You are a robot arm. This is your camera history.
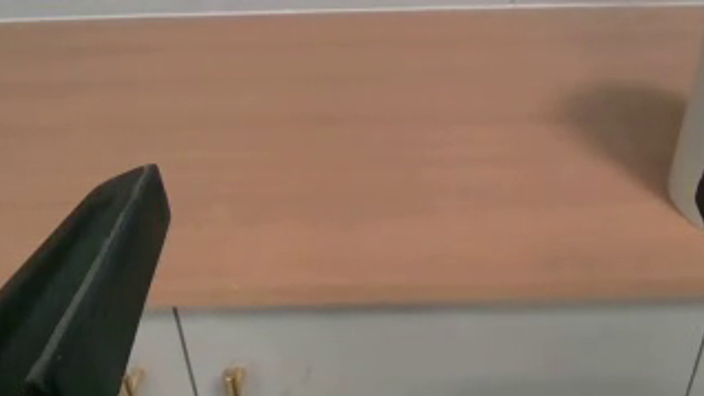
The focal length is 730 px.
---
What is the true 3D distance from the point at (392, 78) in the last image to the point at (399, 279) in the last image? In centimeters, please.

32.9 cm

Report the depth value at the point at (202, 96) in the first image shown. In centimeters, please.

73.0 cm

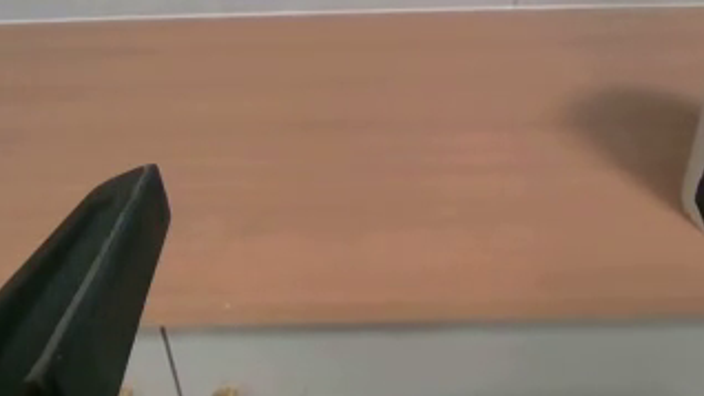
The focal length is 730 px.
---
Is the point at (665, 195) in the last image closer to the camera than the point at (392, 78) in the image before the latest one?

yep

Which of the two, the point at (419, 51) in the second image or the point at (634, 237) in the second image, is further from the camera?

the point at (419, 51) in the second image

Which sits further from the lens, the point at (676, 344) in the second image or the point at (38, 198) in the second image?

the point at (38, 198) in the second image

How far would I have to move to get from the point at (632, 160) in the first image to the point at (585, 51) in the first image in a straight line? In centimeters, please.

24.5 cm

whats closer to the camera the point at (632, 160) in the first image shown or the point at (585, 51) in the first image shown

the point at (632, 160) in the first image shown

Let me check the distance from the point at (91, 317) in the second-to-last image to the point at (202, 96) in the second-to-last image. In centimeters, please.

65.3 cm

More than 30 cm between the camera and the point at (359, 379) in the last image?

yep

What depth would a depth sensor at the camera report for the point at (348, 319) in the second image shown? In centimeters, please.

43.5 cm

